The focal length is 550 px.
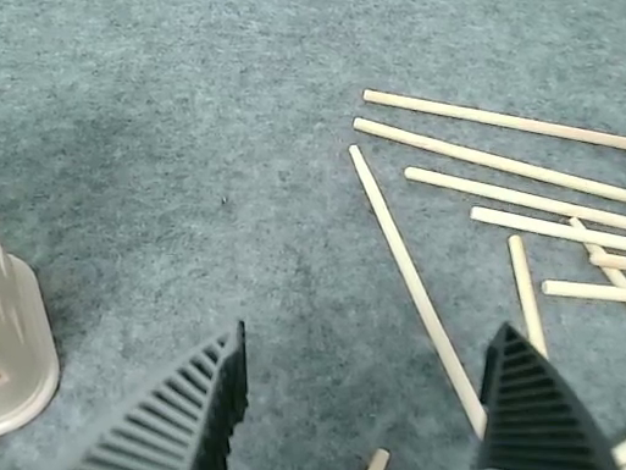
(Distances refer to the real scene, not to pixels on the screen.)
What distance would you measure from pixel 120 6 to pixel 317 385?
22.2 cm

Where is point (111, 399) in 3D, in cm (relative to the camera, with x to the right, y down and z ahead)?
(-6.7, 5.5, 18.2)

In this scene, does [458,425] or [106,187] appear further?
[106,187]

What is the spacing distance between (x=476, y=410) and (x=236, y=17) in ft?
0.726

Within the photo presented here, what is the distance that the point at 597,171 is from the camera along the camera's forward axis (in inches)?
9.72

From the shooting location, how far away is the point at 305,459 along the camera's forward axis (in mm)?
178

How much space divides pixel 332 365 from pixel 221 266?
5.6 cm

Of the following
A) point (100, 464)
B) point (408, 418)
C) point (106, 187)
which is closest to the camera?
point (100, 464)

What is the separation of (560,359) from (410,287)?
0.059 m

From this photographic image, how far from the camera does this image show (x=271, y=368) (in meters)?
0.192

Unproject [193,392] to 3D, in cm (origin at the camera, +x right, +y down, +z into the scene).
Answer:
(-2.2, 2.9, 10.1)

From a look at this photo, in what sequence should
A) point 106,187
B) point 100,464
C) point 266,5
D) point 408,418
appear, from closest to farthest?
point 100,464
point 408,418
point 106,187
point 266,5

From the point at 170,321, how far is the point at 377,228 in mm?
89

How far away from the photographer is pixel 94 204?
0.222 metres

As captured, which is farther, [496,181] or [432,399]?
[496,181]

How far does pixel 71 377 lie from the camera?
185mm

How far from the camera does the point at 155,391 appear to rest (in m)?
0.100

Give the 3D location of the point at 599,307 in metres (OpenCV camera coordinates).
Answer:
(0.109, 0.027, 0.213)

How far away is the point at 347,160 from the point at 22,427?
15.9cm

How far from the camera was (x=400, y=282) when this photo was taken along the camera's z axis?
21.2 cm

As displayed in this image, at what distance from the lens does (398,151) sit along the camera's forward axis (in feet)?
0.807

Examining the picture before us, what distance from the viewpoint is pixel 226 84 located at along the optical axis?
0.860 feet

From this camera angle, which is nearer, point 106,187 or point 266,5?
point 106,187
